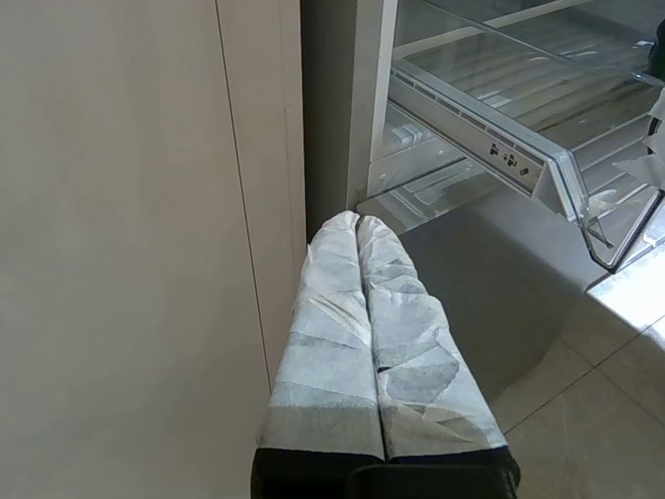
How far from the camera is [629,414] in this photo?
1.180 m

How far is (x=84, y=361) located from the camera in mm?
469

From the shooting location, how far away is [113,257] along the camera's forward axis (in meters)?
0.409

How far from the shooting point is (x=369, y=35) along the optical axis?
39.7 cm

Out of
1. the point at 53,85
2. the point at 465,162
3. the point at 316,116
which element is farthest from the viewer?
the point at 465,162

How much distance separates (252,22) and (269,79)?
0.048m

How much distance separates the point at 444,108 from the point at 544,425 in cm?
98.1

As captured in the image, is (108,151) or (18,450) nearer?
(108,151)

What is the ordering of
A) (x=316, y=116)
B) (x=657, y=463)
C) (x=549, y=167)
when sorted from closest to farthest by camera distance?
(x=549, y=167)
(x=316, y=116)
(x=657, y=463)

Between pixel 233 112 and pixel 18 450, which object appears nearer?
pixel 233 112

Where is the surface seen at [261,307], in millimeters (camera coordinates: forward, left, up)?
(580, 86, -69)

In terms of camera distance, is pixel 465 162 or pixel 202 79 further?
pixel 465 162

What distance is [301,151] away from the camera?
45.4 cm

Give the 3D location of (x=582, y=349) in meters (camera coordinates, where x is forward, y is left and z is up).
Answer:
(1.303, -0.664, -0.265)

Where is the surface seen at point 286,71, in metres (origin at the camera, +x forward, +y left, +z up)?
(0.387, 0.037, 0.142)

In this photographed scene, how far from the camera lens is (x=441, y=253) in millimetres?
553

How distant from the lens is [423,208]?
0.505 meters

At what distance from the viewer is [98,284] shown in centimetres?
41.7

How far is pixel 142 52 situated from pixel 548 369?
125.2 cm

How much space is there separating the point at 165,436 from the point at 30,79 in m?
0.504

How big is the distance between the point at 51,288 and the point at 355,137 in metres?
0.299

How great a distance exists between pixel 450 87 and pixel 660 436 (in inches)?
43.72

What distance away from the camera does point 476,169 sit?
0.551 m
